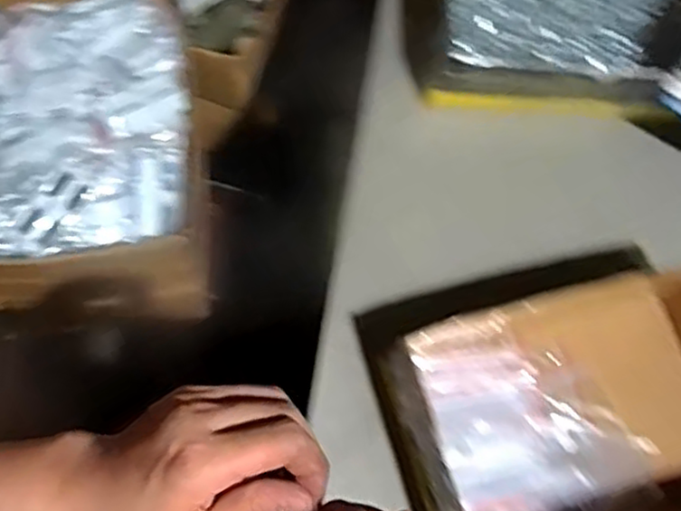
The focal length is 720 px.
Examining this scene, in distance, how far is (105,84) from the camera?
0.648 metres

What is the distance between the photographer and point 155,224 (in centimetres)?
65.8

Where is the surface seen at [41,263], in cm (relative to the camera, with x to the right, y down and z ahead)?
(-27.5, 0.7, 62.3)

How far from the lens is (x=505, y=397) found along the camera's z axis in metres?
0.574

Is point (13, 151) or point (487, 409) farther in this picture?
point (13, 151)

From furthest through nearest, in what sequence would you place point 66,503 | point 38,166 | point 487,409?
point 38,166 → point 487,409 → point 66,503

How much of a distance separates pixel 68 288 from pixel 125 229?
90mm

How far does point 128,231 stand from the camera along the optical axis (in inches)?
25.23

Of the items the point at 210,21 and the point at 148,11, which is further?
the point at 210,21

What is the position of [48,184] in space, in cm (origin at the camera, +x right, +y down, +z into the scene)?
(-26.3, -6.5, 61.5)

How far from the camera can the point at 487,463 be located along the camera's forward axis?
0.555 metres

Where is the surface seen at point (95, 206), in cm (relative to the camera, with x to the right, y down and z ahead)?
(-22.5, -4.5, 63.1)

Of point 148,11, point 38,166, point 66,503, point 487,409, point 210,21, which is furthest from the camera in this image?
point 210,21

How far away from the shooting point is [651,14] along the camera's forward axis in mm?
697

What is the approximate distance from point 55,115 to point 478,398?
0.445 metres

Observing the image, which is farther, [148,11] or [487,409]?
[148,11]

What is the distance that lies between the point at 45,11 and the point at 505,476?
1.920ft

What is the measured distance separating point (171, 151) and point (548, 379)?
378mm

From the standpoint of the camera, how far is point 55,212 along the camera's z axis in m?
0.617

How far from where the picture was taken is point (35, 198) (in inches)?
24.06

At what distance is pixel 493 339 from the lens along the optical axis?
583mm

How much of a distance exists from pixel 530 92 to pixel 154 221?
1.144ft

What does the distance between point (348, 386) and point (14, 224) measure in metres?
0.325
